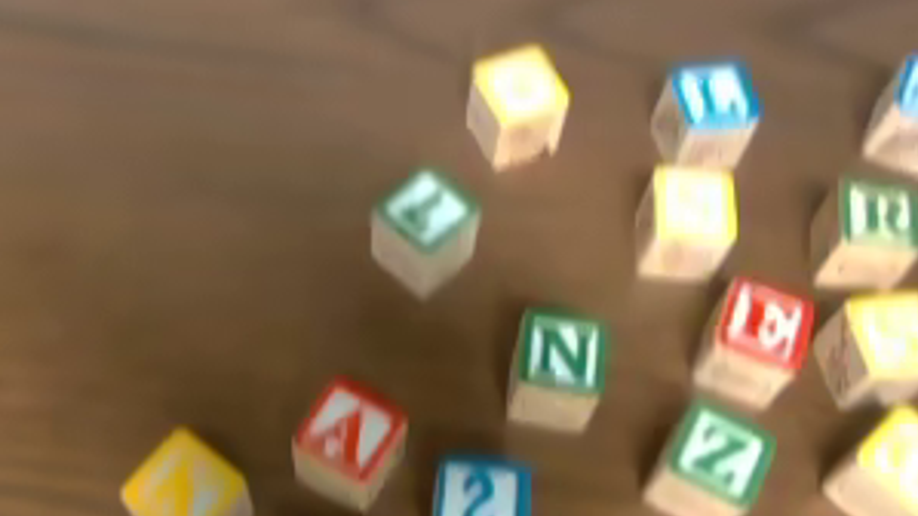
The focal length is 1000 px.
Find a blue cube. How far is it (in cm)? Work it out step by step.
Pixel: (480, 508)
Edge pixels: (434, 514), (529, 514)
Apparent span = 529 - 434 = 95 px
True span ~ 3.1 cm
Distance = focal length * true span / apparent span = 1000 * 3.1 / 95 = 32.6 cm
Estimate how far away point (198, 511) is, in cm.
31.9
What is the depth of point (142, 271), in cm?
39.2
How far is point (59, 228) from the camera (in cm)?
40.0
